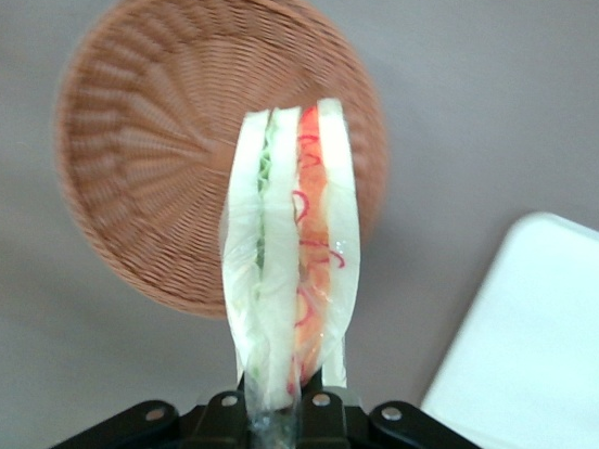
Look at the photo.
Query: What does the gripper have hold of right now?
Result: a wrapped sandwich
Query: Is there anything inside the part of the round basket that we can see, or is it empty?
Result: The visible part of the basket looks empty.
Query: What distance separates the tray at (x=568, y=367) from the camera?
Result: about 41.6 centimetres
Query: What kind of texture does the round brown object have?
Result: It has a woven wicker texture.
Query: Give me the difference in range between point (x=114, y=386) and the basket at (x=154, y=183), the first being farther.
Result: about 6.8 centimetres
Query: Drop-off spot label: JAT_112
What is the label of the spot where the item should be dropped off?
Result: JAT_112
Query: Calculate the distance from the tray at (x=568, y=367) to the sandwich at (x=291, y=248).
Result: about 41.4 centimetres
